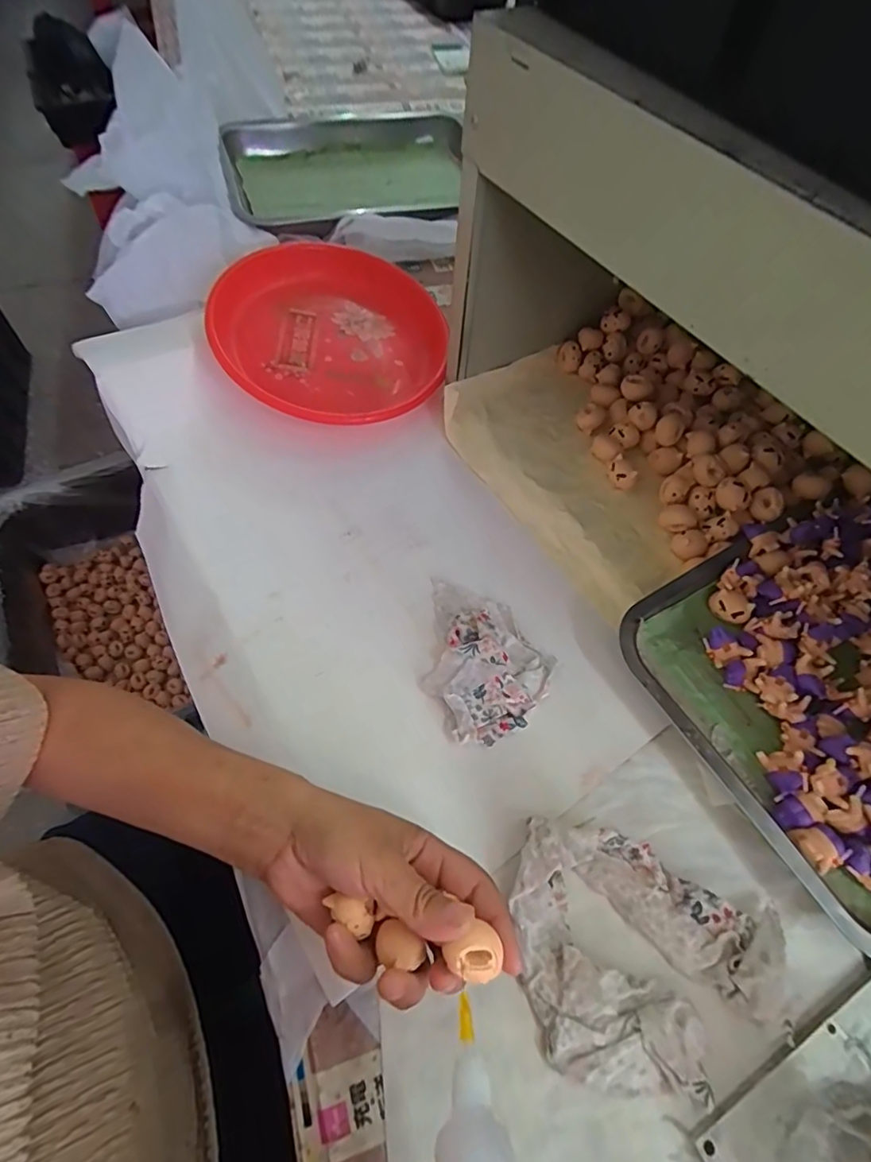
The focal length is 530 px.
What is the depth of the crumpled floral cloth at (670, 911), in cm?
30.4
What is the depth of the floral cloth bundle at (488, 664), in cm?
40.3
